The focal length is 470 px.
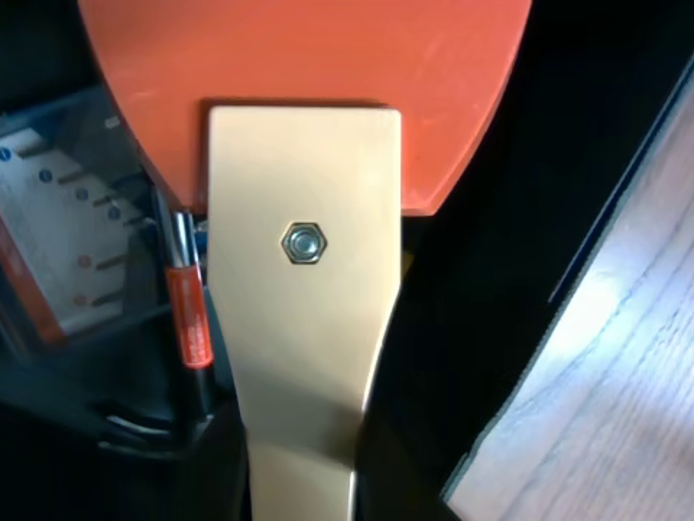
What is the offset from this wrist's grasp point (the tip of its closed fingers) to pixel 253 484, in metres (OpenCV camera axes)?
(-0.008, 0.005, -0.014)

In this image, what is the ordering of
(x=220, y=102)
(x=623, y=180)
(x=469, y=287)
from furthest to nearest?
(x=469, y=287) → (x=623, y=180) → (x=220, y=102)

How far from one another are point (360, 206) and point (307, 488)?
0.164 ft

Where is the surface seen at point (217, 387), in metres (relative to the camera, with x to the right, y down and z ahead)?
(-0.047, 0.046, 0.167)

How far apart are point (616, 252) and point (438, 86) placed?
0.160 meters

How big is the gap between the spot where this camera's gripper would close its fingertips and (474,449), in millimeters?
39

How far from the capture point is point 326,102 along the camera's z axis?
0.243 feet

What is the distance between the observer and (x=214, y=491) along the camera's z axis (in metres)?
0.061

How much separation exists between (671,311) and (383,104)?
7.72 inches

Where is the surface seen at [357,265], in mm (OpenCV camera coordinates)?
(2, 1, 77)

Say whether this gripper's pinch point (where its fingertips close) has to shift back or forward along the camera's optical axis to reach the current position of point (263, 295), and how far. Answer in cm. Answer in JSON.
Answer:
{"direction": "back", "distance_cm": 1.9}

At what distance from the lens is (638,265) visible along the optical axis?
0.668 ft

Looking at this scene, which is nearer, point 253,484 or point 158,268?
point 253,484

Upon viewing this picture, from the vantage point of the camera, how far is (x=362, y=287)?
7.7 centimetres

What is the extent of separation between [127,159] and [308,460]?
0.371ft

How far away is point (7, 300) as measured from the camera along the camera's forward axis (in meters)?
0.146

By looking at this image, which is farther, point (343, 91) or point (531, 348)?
point (531, 348)

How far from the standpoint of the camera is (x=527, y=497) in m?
0.212

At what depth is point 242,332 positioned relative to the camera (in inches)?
3.02

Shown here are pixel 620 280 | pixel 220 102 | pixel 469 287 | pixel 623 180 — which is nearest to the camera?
pixel 220 102

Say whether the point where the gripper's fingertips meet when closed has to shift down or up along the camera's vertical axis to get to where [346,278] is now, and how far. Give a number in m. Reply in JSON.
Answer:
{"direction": "up", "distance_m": 0.031}

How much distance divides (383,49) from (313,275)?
0.037 metres

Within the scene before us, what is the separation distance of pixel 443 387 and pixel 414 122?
0.077 metres

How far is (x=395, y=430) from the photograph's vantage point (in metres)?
0.079

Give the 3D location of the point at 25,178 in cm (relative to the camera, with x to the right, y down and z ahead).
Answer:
(-10.1, -2.6, 13.9)

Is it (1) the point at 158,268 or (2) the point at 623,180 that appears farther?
(1) the point at 158,268

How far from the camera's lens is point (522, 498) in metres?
0.212
